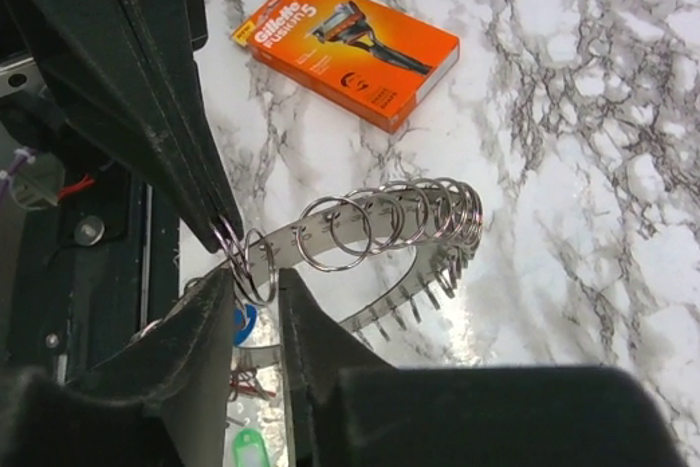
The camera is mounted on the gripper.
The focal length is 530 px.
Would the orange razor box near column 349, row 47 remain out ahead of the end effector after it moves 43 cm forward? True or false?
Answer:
False
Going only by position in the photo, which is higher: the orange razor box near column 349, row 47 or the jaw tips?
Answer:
The orange razor box near column 349, row 47
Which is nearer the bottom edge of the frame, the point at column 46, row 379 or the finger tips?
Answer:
The point at column 46, row 379
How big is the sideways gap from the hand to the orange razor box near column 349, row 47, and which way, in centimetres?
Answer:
Right 7.4 cm
